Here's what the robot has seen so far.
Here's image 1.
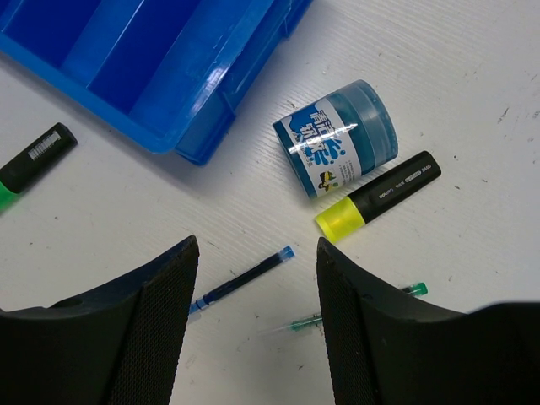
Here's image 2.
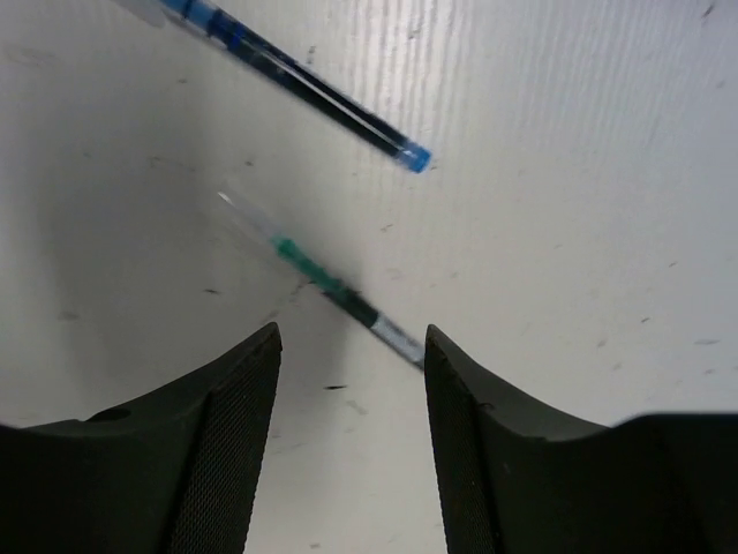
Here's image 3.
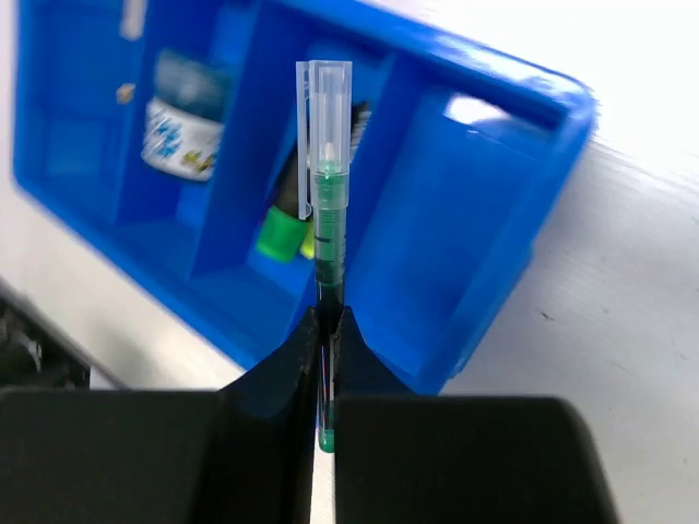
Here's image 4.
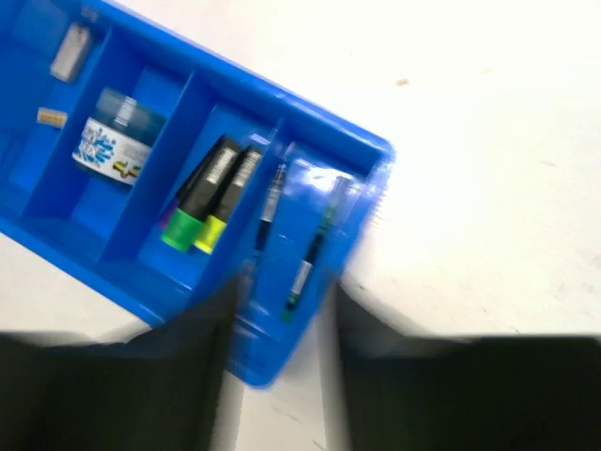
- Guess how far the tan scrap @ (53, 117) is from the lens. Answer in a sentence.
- Along the camera's viewing axis, the tan scrap @ (53, 117) is 13.6in out.
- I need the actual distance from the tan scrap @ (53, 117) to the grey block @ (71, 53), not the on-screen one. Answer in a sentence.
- The grey block @ (71, 53) lies at a distance from the tan scrap @ (53, 117) of about 2.7in.
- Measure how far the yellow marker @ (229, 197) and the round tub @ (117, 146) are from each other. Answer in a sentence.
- The round tub @ (117, 146) lies at a distance from the yellow marker @ (229, 197) of about 3.9in.
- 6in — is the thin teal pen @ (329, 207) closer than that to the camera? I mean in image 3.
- Yes.
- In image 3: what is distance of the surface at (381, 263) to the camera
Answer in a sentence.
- Along the camera's viewing axis, the surface at (381, 263) is 11.2in out.
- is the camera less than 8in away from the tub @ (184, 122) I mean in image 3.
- No.
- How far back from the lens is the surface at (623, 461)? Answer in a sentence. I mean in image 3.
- Seen from the camera, the surface at (623, 461) lies at a depth of 9.6in.
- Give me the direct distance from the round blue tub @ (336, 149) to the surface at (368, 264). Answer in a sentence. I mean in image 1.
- The direct distance between the round blue tub @ (336, 149) and the surface at (368, 264) works out to 4.2in.
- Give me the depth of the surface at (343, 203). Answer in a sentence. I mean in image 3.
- The photo places the surface at (343, 203) at a depth of 5.1in.
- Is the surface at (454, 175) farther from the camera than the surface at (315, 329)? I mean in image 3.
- Yes.
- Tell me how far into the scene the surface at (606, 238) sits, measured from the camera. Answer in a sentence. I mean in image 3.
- The depth of the surface at (606, 238) is 8.7in.
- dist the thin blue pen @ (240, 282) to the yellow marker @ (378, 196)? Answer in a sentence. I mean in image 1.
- The direct distance between the thin blue pen @ (240, 282) and the yellow marker @ (378, 196) works out to 5.2in.
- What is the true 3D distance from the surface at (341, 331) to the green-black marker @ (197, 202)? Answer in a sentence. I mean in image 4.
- distance from the surface at (341, 331) to the green-black marker @ (197, 202) is roughly 10.3in
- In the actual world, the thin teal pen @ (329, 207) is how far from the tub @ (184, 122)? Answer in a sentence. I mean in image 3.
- The straight-line distance between the thin teal pen @ (329, 207) and the tub @ (184, 122) is 6.7in.
